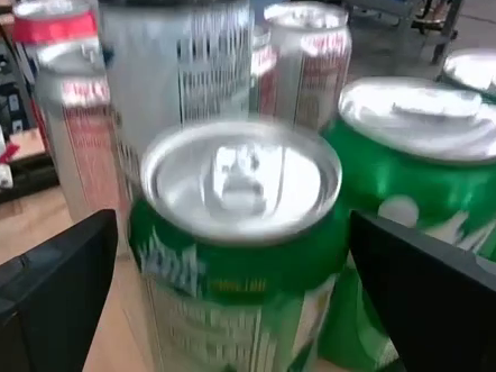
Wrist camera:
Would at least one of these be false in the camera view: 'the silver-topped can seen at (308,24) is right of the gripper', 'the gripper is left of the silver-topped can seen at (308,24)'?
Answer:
No
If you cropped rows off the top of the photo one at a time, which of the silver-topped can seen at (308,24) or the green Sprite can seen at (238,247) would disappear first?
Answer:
The silver-topped can
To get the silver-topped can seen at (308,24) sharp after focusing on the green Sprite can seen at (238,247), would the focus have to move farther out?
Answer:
Yes
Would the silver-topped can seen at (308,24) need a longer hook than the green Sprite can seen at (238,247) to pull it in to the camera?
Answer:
Yes
